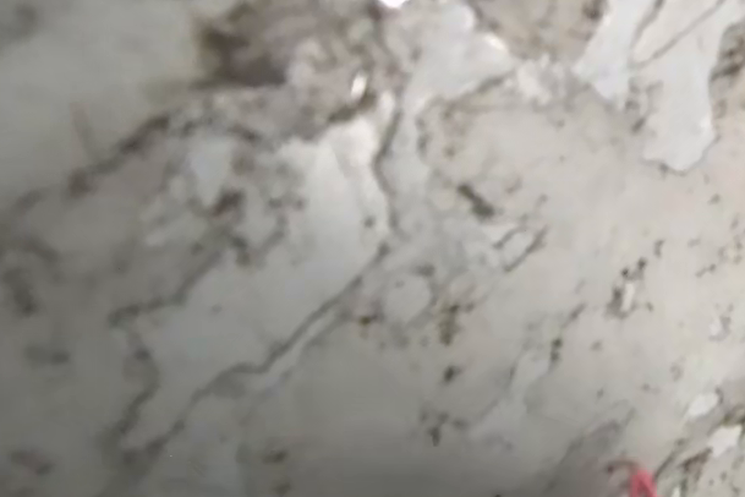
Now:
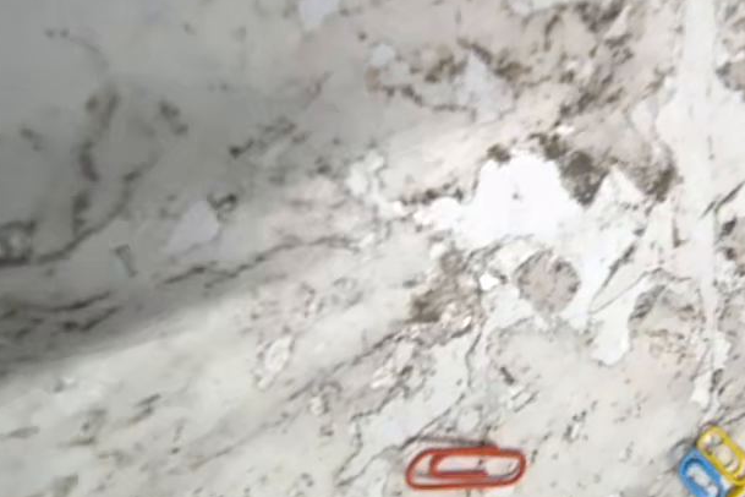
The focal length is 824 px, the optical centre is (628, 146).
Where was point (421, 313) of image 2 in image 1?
[230, 65]
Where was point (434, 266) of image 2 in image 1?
out of view
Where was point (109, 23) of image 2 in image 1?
out of view
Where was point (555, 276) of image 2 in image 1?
out of view
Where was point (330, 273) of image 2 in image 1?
out of view
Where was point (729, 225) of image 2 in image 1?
out of view
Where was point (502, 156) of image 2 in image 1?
out of view
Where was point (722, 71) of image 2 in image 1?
out of view
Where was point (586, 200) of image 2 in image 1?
out of view
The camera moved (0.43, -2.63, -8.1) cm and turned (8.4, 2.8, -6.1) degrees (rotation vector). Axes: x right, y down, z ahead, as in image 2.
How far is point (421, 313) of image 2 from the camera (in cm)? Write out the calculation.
Match in image 1: (230, 65)
Lens distortion: small, but non-square pixels can throw off triangulation
Depth by eye ≈ 13.8 cm
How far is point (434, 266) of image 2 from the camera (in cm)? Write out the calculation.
Match in image 1: out of view, so can't triangulate
Depth by eye ≈ 13.7 cm
